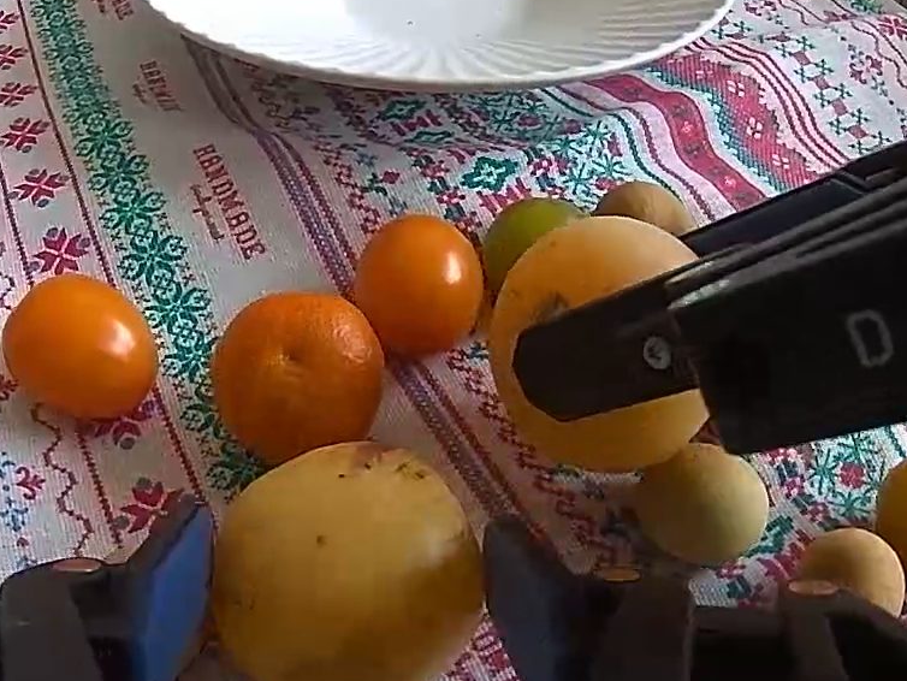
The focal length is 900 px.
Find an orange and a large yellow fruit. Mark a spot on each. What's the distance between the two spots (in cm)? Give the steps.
Orange: at (296, 366), depth ~ 18.4 cm
Large yellow fruit: at (349, 590), depth ~ 13.6 cm
Difference across the image ~ 3.5 cm
Depth difference = 18.4 - 13.6 = 4.8 cm
Total distance = sqrt(difference across the image**2 + depth difference**2) = sqrt(3.5**2 + 4.8**2) = 5.9 cm
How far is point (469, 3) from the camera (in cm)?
31.3
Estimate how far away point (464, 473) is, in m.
0.198
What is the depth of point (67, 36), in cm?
31.9
